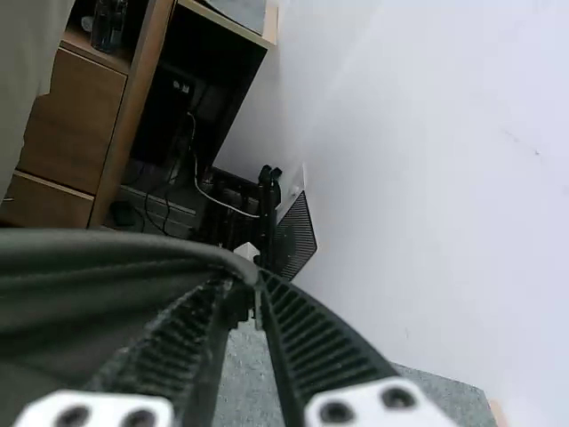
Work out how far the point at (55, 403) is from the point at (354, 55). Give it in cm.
Roughly 105.8 centimeters.
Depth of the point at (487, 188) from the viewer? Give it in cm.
Roughly 55.7 centimeters.
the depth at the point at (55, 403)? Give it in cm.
Roughly 7.2 centimeters.
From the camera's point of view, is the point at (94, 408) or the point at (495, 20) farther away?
The point at (495, 20).
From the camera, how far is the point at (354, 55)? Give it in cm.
Roughly 101.7 centimeters.
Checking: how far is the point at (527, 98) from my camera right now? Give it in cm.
Roughly 53.7 centimeters.
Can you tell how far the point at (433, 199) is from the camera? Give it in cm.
Roughly 64.1 centimeters.
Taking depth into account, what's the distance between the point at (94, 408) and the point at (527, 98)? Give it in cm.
Roughly 61.6 centimeters.
